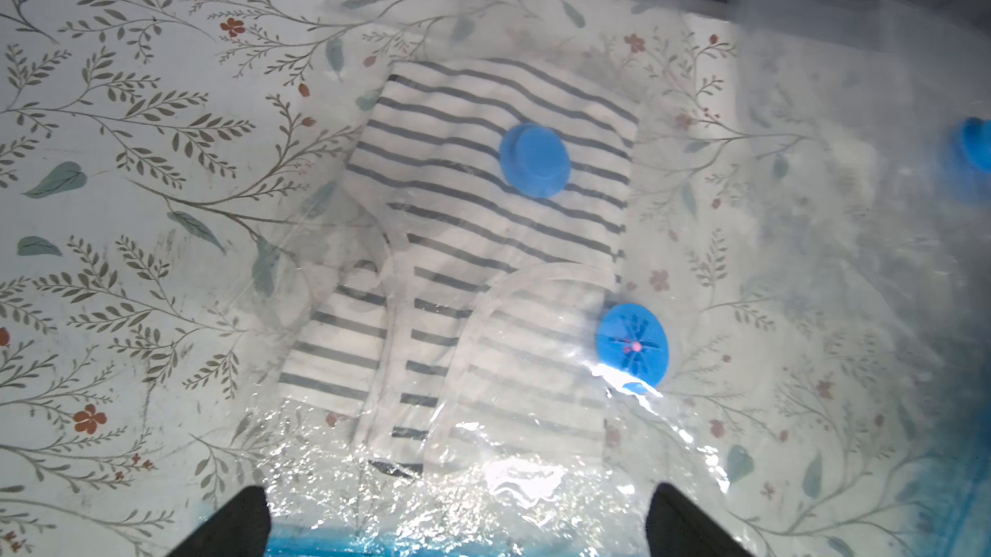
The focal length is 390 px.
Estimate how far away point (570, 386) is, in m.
0.252
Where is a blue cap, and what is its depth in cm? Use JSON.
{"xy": [534, 158], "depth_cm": 27.5}
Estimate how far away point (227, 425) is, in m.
0.216
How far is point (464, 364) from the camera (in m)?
0.244
